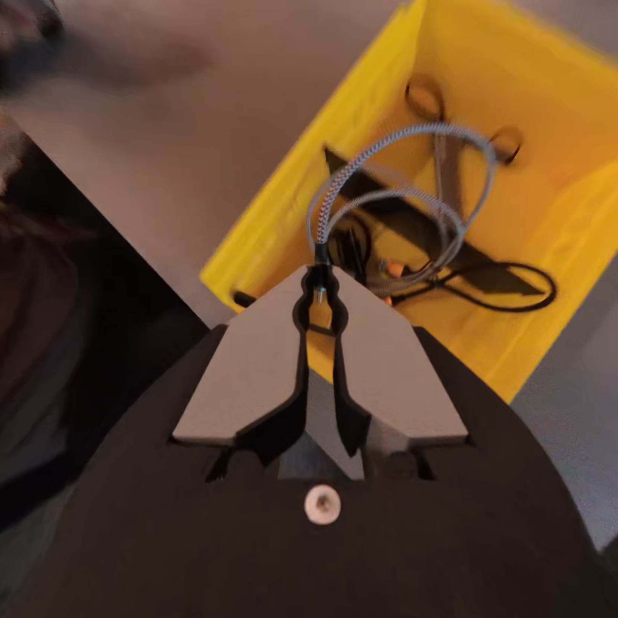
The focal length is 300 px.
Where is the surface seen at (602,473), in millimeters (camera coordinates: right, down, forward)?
(271, 150, 273)

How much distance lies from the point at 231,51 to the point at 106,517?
424 millimetres

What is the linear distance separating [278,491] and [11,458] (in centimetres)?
50.7

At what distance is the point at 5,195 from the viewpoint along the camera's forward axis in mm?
541

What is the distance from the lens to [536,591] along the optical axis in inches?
1.63

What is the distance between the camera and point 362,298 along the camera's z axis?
10.8 cm

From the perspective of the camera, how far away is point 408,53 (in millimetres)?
247

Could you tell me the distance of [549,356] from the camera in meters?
0.28

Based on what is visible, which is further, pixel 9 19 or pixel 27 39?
pixel 27 39

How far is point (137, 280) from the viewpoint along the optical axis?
48.2 cm

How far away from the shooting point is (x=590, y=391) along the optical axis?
10.86 inches

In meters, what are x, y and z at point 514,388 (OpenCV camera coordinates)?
(0.131, 0.049, 0.188)

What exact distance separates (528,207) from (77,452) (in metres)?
0.59

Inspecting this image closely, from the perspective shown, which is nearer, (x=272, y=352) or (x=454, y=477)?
(x=454, y=477)

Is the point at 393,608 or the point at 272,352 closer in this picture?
the point at 393,608

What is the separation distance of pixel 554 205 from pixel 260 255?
0.937 feet

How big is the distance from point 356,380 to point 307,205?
22.7 cm

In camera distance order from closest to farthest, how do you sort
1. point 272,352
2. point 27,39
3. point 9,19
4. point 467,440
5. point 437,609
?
point 437,609, point 467,440, point 272,352, point 9,19, point 27,39

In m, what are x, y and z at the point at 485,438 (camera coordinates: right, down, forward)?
(0.038, 0.027, 0.064)

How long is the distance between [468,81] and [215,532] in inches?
13.63

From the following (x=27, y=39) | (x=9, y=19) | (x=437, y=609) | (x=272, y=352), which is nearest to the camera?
(x=437, y=609)

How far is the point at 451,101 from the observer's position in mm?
276

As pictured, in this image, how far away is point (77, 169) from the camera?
1.110 ft
